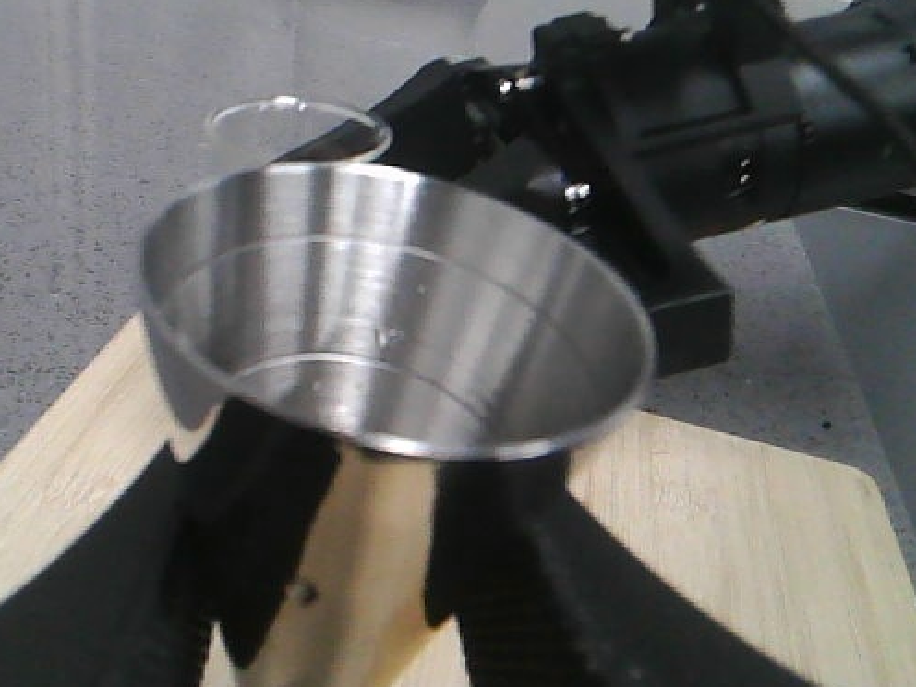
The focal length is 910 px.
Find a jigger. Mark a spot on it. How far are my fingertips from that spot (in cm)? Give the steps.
Where the fingertips would meet: pixel (343, 476), depth ≈ 11.6 cm
Jigger: pixel (372, 329), depth ≈ 10.7 cm
Forward = object depth - fingertip depth = 10.7 - 11.6 = -0.9 cm
Right of the fingertips ≈ 0.3 cm
Down from the fingertips ≈ -2.0 cm
Straight-line distance = √(forward² + right² + down²) = √((-0.9)² + 0.3² + (-2.0)²) = 2.2 cm
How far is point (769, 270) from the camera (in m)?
0.498
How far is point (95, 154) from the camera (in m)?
0.520
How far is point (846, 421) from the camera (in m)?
0.385
